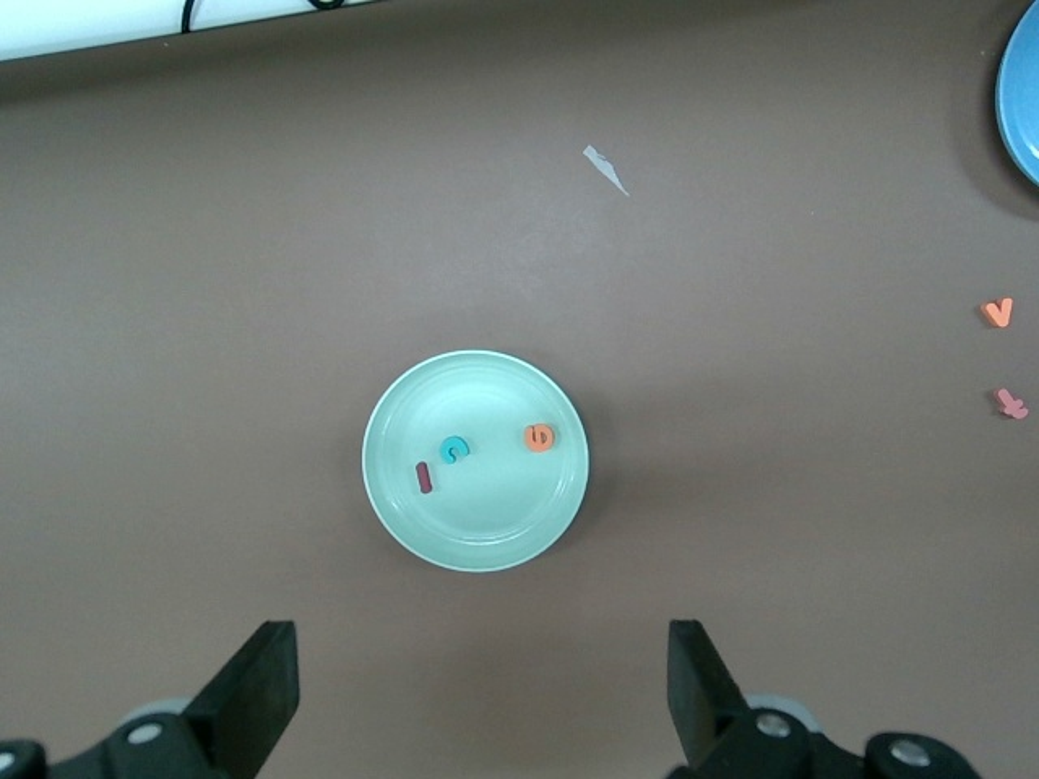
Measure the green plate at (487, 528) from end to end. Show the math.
True size ≈ 20.1 cm
Opposite edges: (362, 461), (590, 461)
Size in pixels = 590 − 362 = 228 px
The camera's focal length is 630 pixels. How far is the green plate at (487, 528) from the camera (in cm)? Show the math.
Depth = focal length × true size / size in pixels = 630 × 20.1 / 228 = 55.5 cm
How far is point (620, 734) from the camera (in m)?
0.605
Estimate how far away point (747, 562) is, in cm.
58.0
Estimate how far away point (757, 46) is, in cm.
52.5
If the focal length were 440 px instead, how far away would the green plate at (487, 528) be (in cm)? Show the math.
Depth = focal length × true size / size in pixels = 440 × 20.1 / 228 = 38.8 cm
